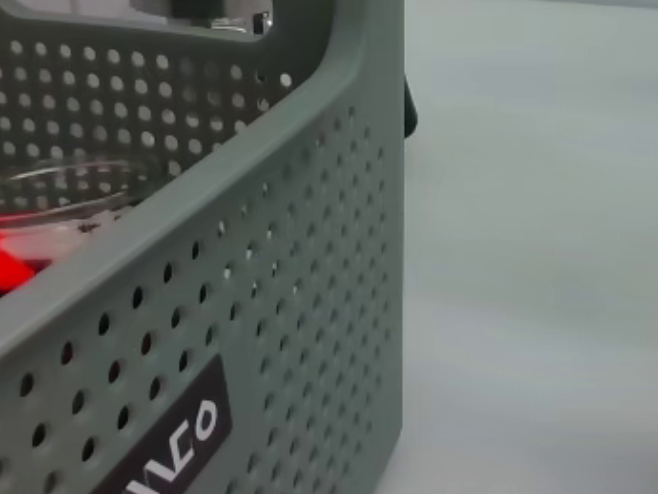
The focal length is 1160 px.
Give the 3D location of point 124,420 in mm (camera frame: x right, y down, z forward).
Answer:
(-38, 32, 223)

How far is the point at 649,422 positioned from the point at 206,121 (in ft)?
0.611

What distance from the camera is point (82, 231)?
36.9cm

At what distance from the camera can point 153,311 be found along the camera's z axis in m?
0.226

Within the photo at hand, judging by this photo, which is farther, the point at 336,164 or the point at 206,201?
the point at 336,164

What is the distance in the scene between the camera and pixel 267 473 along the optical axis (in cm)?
28.1

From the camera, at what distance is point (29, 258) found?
35.8 cm

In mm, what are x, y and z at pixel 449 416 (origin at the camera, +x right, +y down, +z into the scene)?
(42, 60, 408)

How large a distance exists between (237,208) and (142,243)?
0.044 metres

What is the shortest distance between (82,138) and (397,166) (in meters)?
0.142

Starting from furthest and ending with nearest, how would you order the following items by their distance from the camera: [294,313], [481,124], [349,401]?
[481,124], [349,401], [294,313]

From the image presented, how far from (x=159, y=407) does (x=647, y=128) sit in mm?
452

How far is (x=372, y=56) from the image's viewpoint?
30.8cm

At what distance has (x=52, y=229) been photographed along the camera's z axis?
1.201ft

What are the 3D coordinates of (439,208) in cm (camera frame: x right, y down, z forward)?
(5.3, -1.8, 55.2)

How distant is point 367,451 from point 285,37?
0.136 m

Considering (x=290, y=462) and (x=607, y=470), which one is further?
(x=607, y=470)

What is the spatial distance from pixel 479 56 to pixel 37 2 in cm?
29.2

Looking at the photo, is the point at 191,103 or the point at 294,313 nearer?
the point at 294,313

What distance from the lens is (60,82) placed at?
43.0cm

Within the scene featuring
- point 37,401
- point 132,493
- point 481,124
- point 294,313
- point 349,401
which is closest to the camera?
point 37,401

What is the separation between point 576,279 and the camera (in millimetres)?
486

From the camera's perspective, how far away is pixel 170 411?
236 mm
